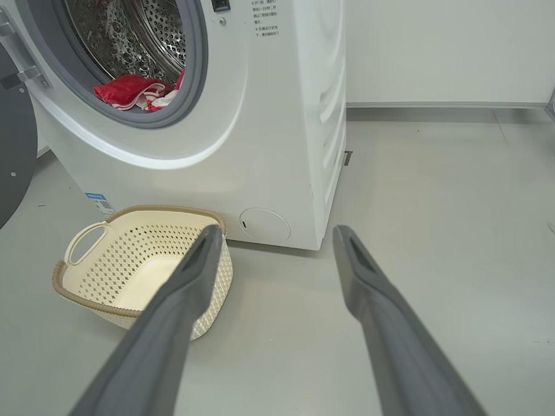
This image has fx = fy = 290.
In this image, which is closer: the white wall panel seen at (451, 52) or the basket seen at (87, 288)?
Answer: the basket
Is pixel (248, 234) or pixel (246, 36) the nearer one?
Answer: pixel (246, 36)
At what distance from the camera does pixel (469, 293) appear? I need it in metres.
Answer: roughly 0.490 m
Is pixel (531, 203) at less than 0.4 m from the camera?
Answer: no
checking depth order, pixel (216, 374) or pixel (355, 40) nearer the camera?
Answer: pixel (216, 374)
Please verify whether the lens is less than 0.84 m from pixel (14, 378).
Answer: yes
In three-dimensional space, how far apart are pixel (246, 36) and the basket seen at (87, 288)? I need it in metres.
Answer: roughly 0.498 m
Report the point-to-point distance between pixel (248, 234) and the white wall panel seen at (451, 52). I need it in metres.
Answer: roughly 0.725 m
